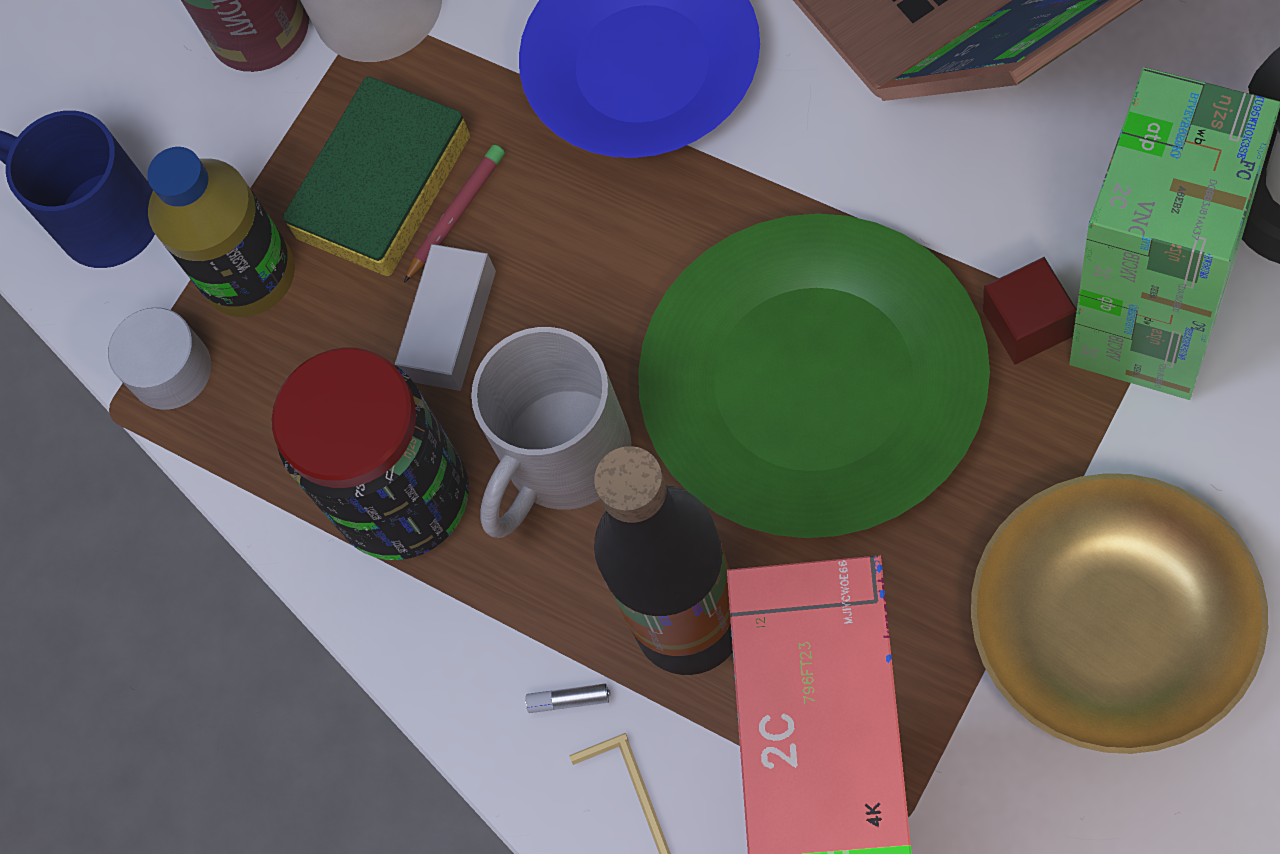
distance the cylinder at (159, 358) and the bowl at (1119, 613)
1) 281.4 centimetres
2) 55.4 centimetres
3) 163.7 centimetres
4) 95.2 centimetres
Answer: 2
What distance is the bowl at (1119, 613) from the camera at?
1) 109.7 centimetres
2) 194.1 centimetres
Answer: 1
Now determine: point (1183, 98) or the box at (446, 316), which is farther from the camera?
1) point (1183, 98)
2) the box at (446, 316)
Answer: 2
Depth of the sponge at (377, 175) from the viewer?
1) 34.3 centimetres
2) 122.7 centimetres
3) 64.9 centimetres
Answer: 2
